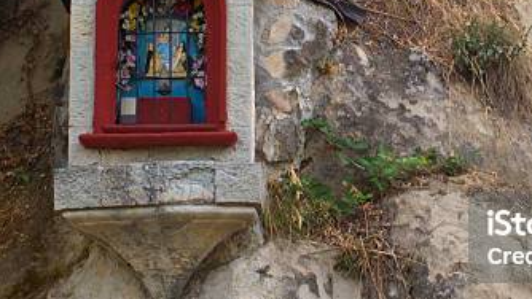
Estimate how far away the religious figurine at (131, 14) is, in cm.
791.8
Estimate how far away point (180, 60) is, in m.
7.85
